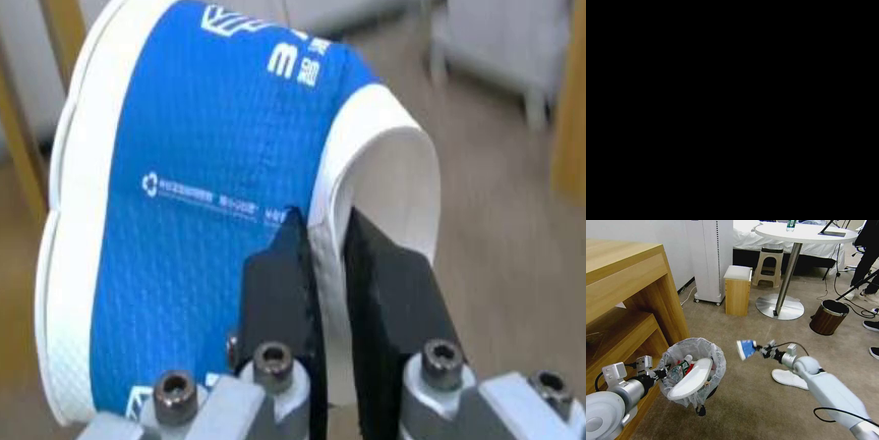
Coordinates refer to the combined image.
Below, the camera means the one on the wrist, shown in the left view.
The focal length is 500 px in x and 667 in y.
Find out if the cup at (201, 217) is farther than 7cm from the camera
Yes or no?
Yes
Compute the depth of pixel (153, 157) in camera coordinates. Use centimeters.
About 14cm
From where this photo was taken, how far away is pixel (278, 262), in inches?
About 4in
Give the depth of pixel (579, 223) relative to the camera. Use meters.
About 0.80m
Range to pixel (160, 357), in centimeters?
About 14cm
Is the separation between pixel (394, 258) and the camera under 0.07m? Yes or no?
No
